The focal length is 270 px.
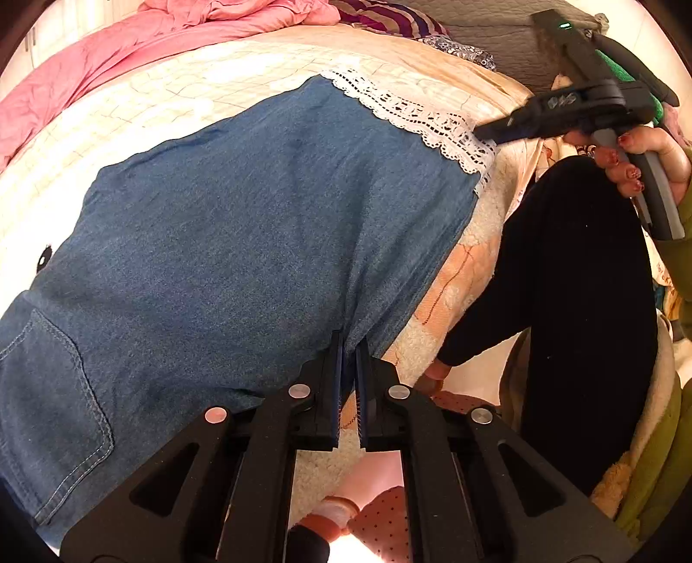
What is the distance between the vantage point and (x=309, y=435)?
2.46 inches

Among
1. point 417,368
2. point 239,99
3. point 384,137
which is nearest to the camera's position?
point 417,368

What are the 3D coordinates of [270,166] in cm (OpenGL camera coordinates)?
(-4.6, 6.7, -14.9)

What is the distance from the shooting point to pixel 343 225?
0.142m

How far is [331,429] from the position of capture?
6.4cm

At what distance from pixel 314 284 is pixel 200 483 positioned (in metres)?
0.095

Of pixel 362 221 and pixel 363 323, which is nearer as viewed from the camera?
pixel 363 323

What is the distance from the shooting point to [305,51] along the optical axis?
36.6 cm

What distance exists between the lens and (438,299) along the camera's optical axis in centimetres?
15.4

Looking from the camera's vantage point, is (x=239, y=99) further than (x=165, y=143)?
Yes

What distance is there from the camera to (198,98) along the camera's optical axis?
229 millimetres

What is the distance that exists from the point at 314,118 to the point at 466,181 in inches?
4.98

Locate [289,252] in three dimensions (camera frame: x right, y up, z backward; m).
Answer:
(-0.027, 0.012, -0.127)

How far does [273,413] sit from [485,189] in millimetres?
229

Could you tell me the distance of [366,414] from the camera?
69 mm

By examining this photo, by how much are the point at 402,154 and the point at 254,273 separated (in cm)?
13.5

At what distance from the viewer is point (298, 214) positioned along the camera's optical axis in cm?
13.9
